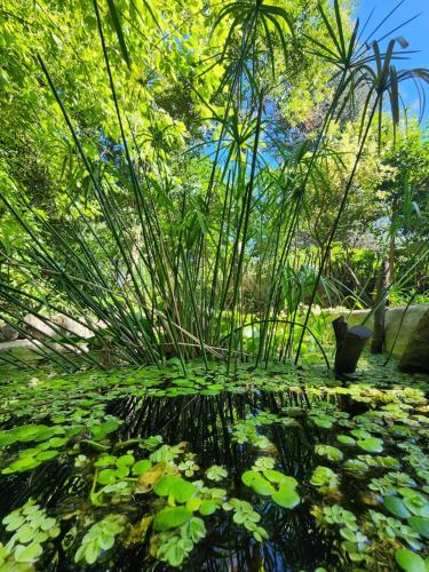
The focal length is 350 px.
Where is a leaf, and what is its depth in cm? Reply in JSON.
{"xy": [175, 487], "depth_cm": 40.4}
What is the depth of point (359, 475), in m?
0.448
